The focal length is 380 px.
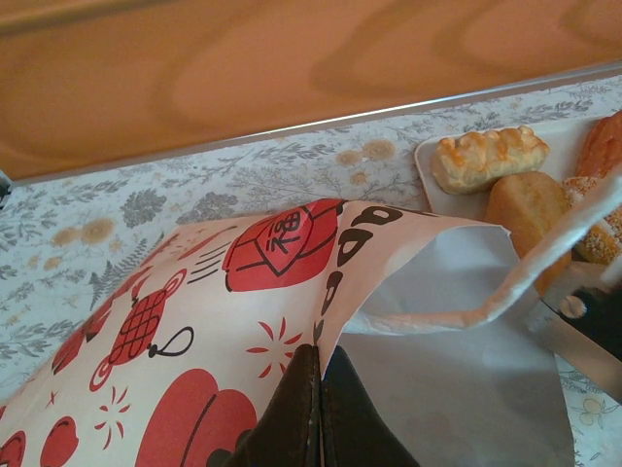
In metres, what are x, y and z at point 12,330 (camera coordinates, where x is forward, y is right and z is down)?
(0.383, -0.306, 0.100)

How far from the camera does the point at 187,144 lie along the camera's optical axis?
1.837ft

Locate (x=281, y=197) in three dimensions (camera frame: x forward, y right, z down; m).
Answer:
(0.447, -0.036, -0.042)

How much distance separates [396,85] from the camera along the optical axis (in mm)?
529

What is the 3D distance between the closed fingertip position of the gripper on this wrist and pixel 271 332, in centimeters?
4.5

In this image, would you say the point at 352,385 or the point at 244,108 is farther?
the point at 244,108

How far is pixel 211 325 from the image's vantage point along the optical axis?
15.7cm

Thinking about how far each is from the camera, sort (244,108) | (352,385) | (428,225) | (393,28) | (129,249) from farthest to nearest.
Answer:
(244,108), (393,28), (129,249), (428,225), (352,385)

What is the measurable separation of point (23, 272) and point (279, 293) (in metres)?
0.424

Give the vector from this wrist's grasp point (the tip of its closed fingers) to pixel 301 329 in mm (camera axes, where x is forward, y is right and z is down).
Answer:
(33, -5, 0)

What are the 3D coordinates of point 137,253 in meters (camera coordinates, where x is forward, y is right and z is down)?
(0.423, -0.195, 0.023)

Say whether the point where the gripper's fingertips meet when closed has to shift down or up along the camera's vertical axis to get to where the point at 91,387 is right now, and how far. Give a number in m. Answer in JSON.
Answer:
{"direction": "down", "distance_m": 0.040}

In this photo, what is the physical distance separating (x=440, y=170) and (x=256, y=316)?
1.003 ft

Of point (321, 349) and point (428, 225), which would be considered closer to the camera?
point (321, 349)

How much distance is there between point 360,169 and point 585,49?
37.4 centimetres

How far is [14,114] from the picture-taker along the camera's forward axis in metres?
0.493

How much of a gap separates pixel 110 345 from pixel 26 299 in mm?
299

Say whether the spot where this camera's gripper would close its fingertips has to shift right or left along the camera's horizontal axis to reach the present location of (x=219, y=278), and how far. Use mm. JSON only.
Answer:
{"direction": "left", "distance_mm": 44}

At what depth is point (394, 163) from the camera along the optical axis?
17.91 inches

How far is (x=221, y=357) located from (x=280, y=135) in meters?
0.424

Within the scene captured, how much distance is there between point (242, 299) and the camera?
156 millimetres

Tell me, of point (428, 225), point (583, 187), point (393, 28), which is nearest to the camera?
point (428, 225)

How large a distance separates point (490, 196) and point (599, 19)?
33.8cm

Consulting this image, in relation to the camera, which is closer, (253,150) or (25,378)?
(25,378)

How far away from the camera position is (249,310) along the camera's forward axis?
0.150m

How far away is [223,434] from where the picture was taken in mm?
123

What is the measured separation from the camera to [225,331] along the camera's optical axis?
150 millimetres
